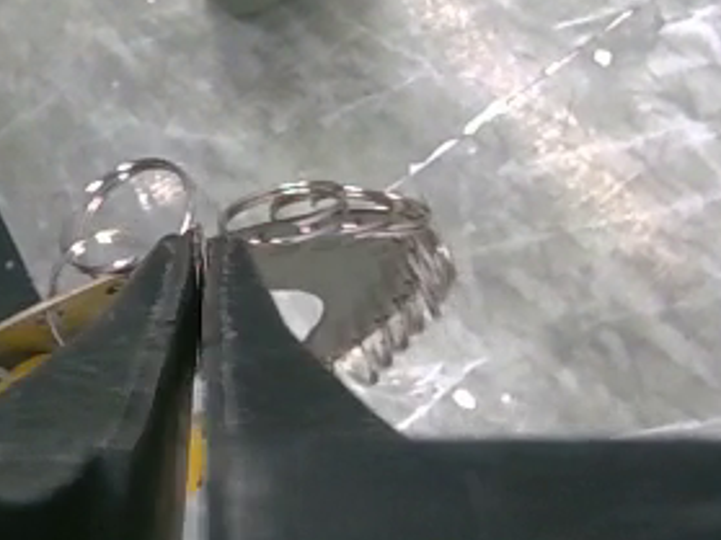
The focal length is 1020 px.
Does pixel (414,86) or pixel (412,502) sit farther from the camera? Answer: I think pixel (414,86).
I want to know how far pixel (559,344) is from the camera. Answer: Pixel (559,344) sits about 0.389 m away.
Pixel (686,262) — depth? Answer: It's roughly 0.382 m from the lens.
